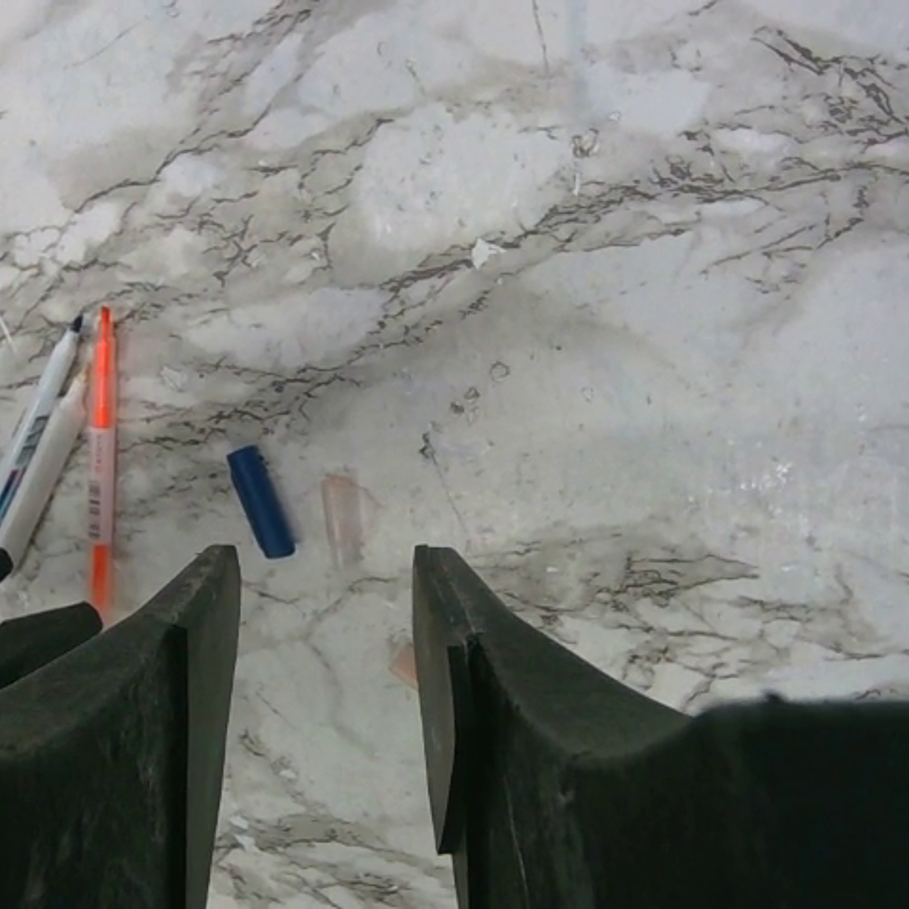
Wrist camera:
Input: In which direction, left or right, would the dark blue pen cap located at (250, 478) travel across the frame if it were brought toward the middle?
Output: right
Input: Where would you grab the dark blue pen cap located at (250, 478), its left or right side, to pull it out toward the nearest side edge of the image?
Output: left
